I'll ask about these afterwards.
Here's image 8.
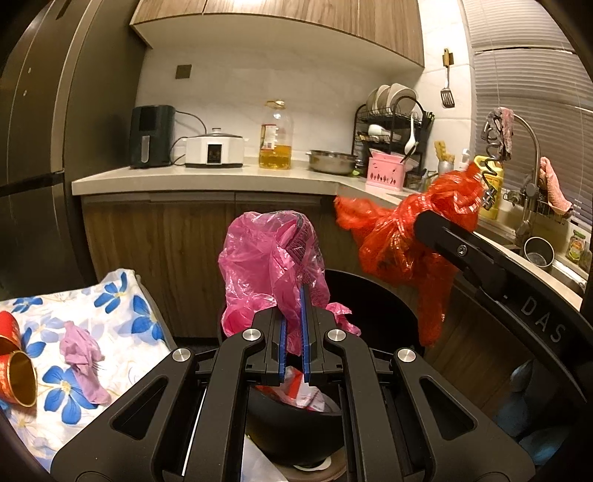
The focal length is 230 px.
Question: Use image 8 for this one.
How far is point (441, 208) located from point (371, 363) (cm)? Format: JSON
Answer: {"answer_cm": 9.1}

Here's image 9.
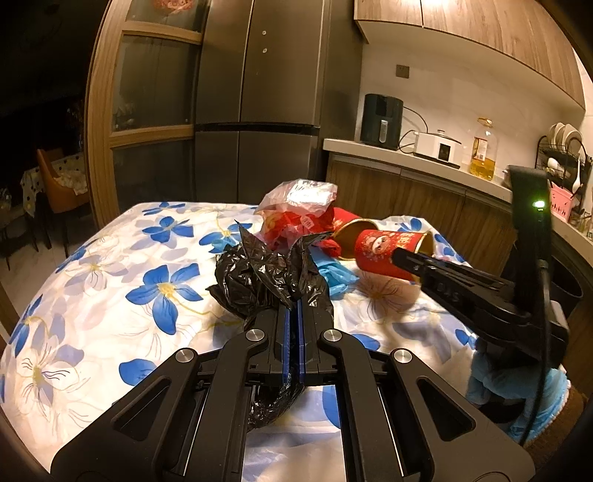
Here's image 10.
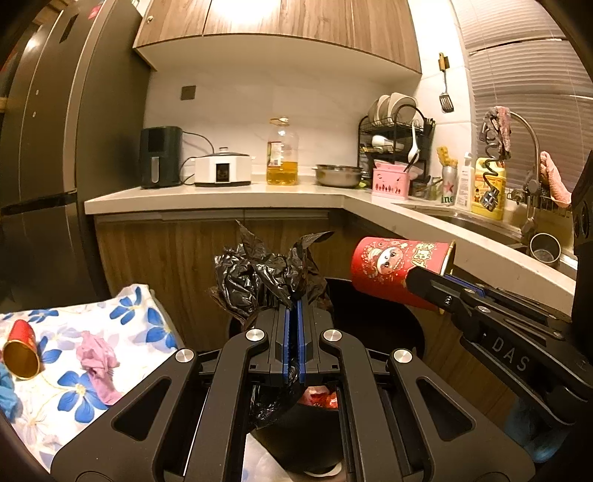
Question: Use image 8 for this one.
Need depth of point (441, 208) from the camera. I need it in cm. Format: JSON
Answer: {"answer_cm": 10.5}

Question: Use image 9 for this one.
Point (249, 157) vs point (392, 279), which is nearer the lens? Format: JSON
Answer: {"answer": "point (392, 279)"}

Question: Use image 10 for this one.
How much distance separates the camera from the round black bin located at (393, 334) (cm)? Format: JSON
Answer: {"answer_cm": 26.6}

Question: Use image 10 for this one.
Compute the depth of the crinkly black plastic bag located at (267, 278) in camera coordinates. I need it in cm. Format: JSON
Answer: {"answer_cm": 11.1}

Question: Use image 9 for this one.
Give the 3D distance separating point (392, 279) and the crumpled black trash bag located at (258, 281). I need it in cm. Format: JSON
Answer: {"answer_cm": 22.4}

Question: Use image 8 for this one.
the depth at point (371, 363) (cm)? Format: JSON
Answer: {"answer_cm": 6.0}

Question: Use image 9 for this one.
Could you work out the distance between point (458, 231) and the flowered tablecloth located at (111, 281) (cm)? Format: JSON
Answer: {"answer_cm": 106.5}

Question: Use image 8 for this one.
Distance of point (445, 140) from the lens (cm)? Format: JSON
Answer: {"answer_cm": 82.7}

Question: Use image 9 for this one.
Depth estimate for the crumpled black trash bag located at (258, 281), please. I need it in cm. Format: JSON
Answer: {"answer_cm": 11.7}

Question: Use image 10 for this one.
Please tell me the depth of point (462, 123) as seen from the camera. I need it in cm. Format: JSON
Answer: {"answer_cm": 71.8}

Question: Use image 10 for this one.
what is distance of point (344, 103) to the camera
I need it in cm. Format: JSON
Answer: {"answer_cm": 119.9}

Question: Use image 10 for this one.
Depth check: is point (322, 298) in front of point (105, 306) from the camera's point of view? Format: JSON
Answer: {"answer": true}

